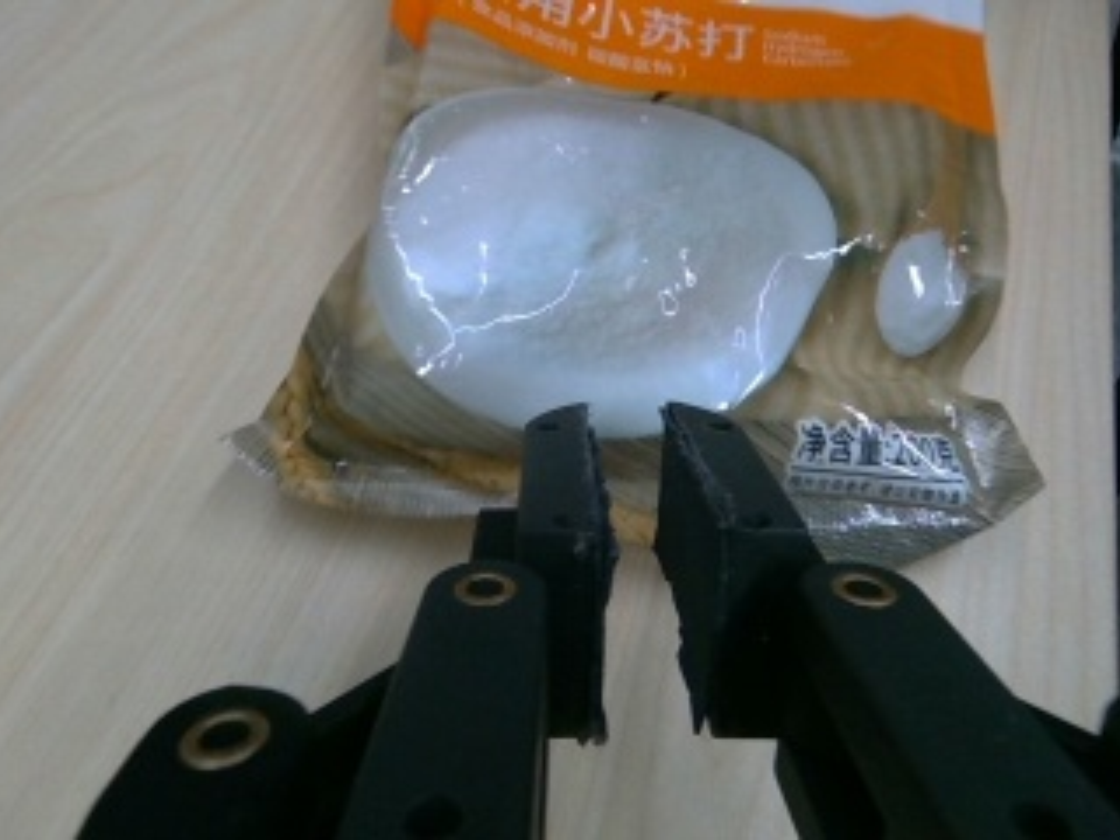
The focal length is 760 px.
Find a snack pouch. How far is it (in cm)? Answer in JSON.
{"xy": [547, 278], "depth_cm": 14.5}
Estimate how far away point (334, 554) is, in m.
0.148
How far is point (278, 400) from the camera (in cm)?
14.8
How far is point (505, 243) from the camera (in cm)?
14.8
